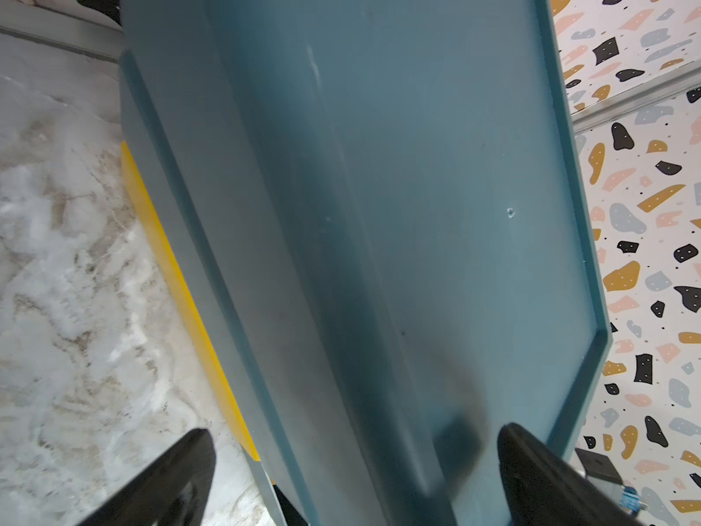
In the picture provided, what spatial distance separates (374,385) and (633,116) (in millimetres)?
687

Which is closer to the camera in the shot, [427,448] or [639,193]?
[427,448]

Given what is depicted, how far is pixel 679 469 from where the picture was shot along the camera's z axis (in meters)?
0.487

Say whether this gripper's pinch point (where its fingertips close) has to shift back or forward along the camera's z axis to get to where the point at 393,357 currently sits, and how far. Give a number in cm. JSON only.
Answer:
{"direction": "back", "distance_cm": 2.7}

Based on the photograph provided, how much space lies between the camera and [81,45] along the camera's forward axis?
22.5cm

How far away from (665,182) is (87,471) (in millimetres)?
787

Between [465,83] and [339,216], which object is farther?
[465,83]

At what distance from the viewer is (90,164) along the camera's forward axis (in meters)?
0.216

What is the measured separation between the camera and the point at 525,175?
136 mm

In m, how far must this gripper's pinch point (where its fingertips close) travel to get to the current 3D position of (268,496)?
0.230

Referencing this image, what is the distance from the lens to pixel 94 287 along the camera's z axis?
0.686 feet

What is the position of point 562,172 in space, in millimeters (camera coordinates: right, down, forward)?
(121, -48, 168)

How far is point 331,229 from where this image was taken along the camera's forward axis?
2.40 inches

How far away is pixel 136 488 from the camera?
0.066 m

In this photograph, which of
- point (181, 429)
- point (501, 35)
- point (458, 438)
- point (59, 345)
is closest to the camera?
point (458, 438)

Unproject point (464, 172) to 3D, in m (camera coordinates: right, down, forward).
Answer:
(0.040, -0.029, 0.103)

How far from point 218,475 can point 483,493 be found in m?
0.232

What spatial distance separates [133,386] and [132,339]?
3.2 centimetres

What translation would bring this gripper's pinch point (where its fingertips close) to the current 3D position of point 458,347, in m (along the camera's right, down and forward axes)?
(0.033, -0.028, 0.000)

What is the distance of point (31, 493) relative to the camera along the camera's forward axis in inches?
7.07

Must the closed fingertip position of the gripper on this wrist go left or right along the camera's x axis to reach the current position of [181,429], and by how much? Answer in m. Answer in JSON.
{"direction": "left", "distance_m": 0.135}

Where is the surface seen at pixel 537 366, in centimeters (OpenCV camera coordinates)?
(8.4, 4.4, 13.0)

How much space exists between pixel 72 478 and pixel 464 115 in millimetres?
301

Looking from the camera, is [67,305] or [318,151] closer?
[318,151]

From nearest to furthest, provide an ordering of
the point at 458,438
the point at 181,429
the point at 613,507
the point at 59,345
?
the point at 613,507 → the point at 458,438 → the point at 59,345 → the point at 181,429

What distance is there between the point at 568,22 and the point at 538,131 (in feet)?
0.907

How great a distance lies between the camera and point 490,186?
11.5 centimetres
